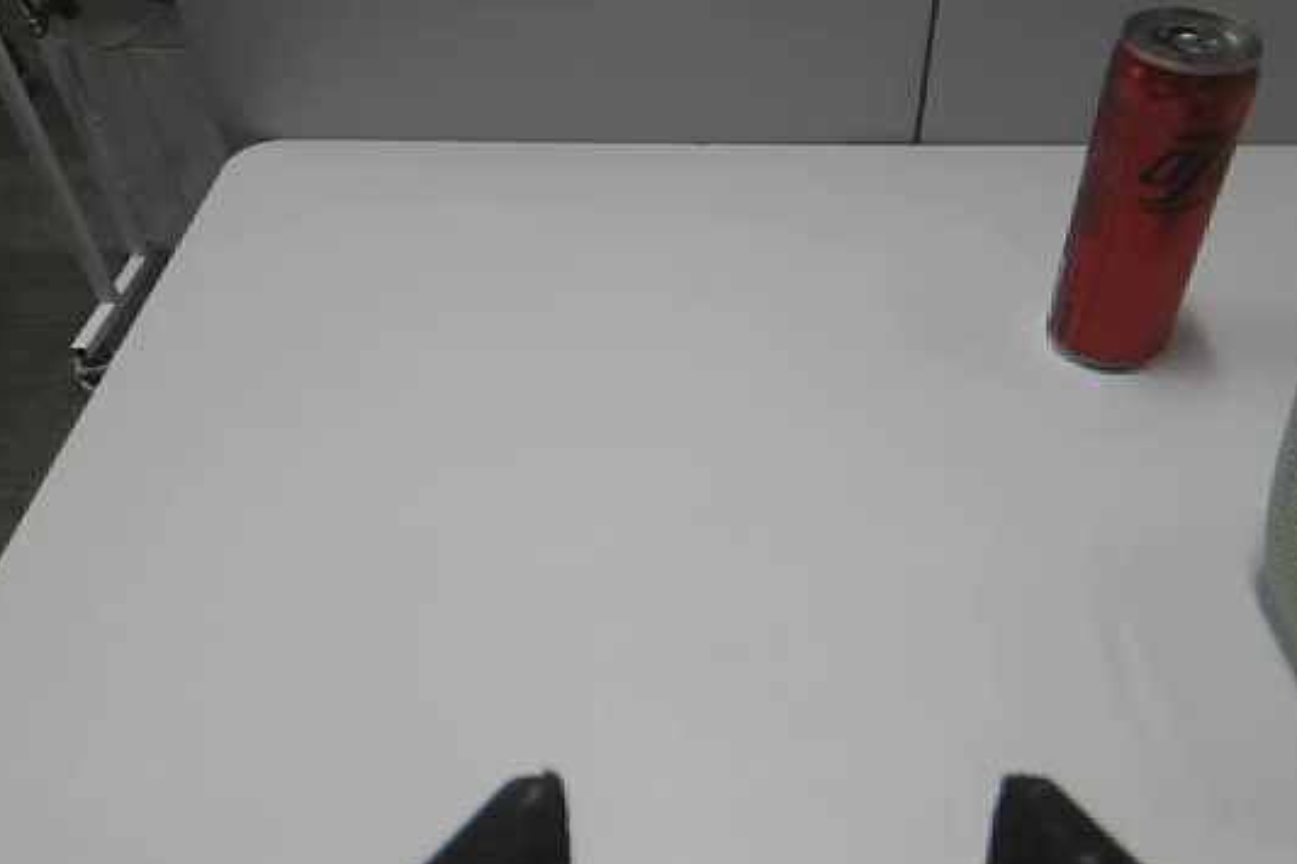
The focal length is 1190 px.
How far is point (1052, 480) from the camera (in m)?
0.513
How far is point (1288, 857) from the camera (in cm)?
39.1
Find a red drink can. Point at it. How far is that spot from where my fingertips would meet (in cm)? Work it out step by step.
Where the fingertips would meet: at (772, 859), depth ≈ 12.0 cm
Red drink can: at (1152, 193), depth ≈ 51.0 cm
Forward = object depth - fingertip depth = 51.0 - 12.0 = 39.0 cm
Right of the fingertips ≈ 16.8 cm
Down from the fingertips ≈ -18.0 cm
Total distance = √(forward² + right² + down²) = √(39.0² + 16.8² + (-18.0)²) = 46.1 cm
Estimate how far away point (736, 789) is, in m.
0.417
